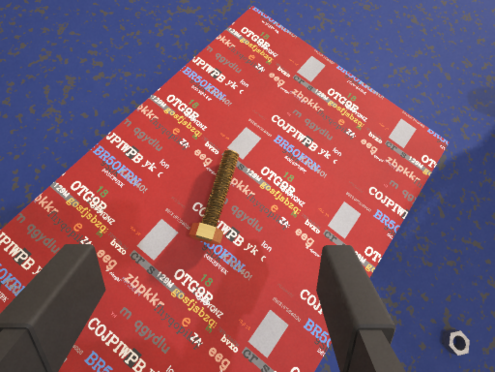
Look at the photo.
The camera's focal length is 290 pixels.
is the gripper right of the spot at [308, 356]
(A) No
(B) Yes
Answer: (A) No
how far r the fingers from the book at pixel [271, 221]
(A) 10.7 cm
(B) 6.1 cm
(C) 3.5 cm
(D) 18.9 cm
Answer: (B) 6.1 cm
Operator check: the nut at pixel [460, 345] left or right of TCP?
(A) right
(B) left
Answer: (A) right
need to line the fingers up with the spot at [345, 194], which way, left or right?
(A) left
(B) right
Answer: (B) right
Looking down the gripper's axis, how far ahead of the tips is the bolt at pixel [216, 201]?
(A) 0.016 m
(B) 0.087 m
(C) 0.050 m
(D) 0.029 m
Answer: (C) 0.050 m
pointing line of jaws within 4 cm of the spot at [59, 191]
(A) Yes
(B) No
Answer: (B) No
